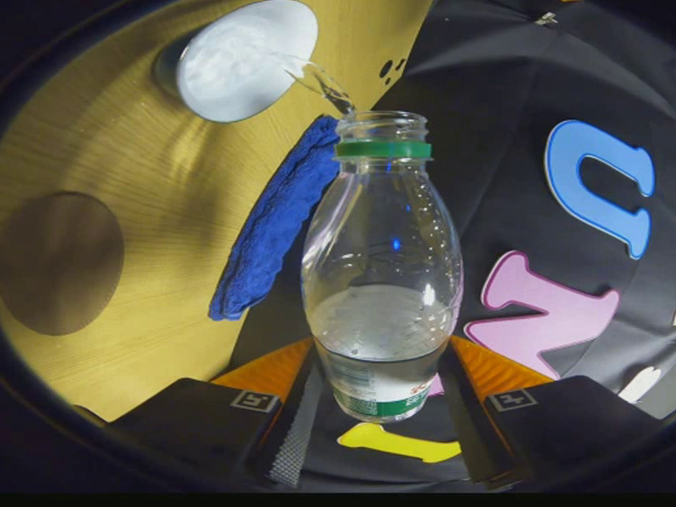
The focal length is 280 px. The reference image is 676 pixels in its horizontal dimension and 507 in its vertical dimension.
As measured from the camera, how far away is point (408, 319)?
0.09 metres

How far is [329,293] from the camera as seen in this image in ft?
0.31

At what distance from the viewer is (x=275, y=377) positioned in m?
0.10

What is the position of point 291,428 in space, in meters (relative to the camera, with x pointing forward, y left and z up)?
(0.069, 0.017, -0.062)

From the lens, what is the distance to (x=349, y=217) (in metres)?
0.09

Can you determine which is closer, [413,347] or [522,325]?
[413,347]

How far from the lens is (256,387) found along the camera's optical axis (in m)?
0.09

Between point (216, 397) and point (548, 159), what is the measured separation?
562 millimetres

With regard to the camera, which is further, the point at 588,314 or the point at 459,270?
the point at 588,314

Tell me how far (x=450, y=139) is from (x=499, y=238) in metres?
0.23

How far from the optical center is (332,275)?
0.09 meters

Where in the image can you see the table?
(115, 147)

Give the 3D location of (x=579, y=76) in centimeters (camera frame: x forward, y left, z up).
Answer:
(23.7, -42.4, 37.1)

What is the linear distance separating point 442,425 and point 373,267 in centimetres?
56.4

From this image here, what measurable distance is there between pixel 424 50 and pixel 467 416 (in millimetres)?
571

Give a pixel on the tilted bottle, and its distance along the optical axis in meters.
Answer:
(379,267), 0.085 meters

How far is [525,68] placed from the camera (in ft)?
0.95

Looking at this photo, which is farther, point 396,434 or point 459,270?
point 396,434

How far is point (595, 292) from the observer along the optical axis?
1.097ft
